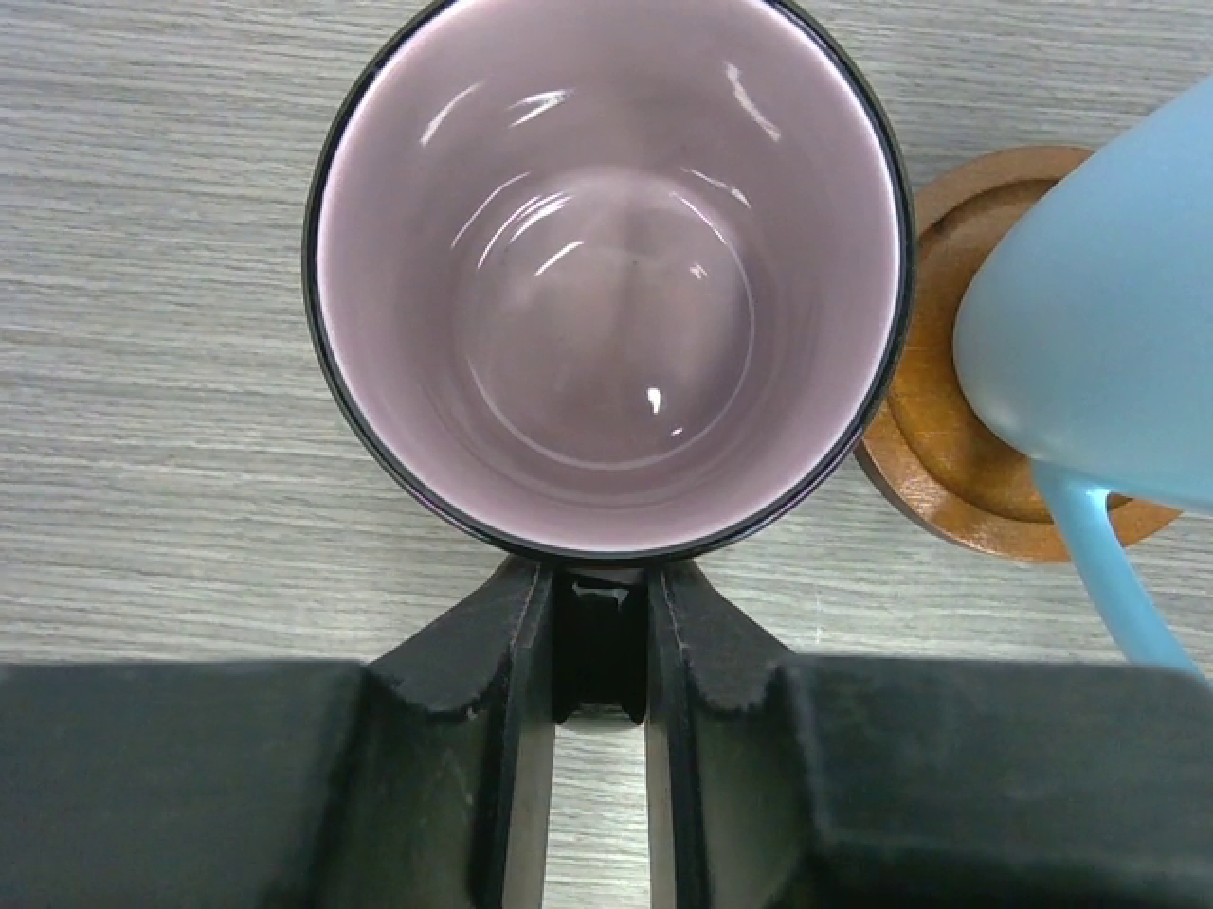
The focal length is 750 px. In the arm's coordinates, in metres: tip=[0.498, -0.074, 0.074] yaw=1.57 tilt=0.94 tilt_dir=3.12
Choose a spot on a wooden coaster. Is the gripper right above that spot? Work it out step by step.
Wooden coaster: at (929, 453)
Spot straight below the gripper: (595, 541)
Error right in the image ≈ 0.088 m
Error up in the image ≈ 0.021 m
Image right, in the arm's axes = (cos(yaw), sin(yaw)) = (cos(1.57), sin(1.57)) = (0.001, 1.000)
Image up, in the arm's axes = (-sin(yaw), cos(yaw)) = (-1.000, 0.001)
Move = error right * image right + error up * image up = 0.088 * (0.001, 1.000) + 0.021 * (-1.000, 0.001) = (-0.021, 0.088) m
Target = tip + move = (0.498, -0.074) + (-0.021, 0.088) = (0.477, 0.014) m
Length of the move = sqrt((-0.021)^2 + 0.088^2) = 0.090 m
Lined up (within 0.02 m)? 0.090 >= 0.02, so no
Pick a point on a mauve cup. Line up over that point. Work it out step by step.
Mauve cup: at (609, 237)
Spot straight below the gripper: (595, 541)
Error right in the image ≈ 0.002 m
Error up in the image ≈ 0.059 m
Image right, in the arm's axes = (cos(yaw), sin(yaw)) = (cos(1.57), sin(1.57)) = (0.001, 1.000)
Image up, in the arm's axes = (-sin(yaw), cos(yaw)) = (-1.000, 0.001)
Move = error right * image right + error up * image up = 0.002 * (0.001, 1.000) + 0.059 * (-1.000, 0.001) = (-0.059, 0.002) m
Target = tip + move = (0.498, -0.074) + (-0.059, 0.002) = (0.439, -0.072) m
Length of the move = sqrt((-0.059)^2 + 0.002^2) = 0.059 m
Lined up to begin with (within 0.02 m)? 0.059 >= 0.02, so no
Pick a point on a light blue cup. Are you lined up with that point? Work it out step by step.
Light blue cup: at (1085, 322)
Spot straight below the gripper: (595, 541)
Error right in the image ≈ 0.085 m
Error up in the image ≈ 0.040 m
Image right, in the arm's axes = (cos(yaw), sin(yaw)) = (cos(1.57), sin(1.57)) = (0.001, 1.000)
Image up, in the arm's axes = (-sin(yaw), cos(yaw)) = (-1.000, 0.001)
Move = error right * image right + error up * image up = 0.085 * (0.001, 1.000) + 0.040 * (-1.000, 0.001) = (-0.040, 0.085) m
Target = tip + move = (0.498, -0.074) + (-0.040, 0.085) = (0.458, 0.011) m
Length of the move = sqrt((-0.040)^2 + 0.085^2) = 0.094 m
Lined up (within 0.02 m)? 0.094 >= 0.02, so no
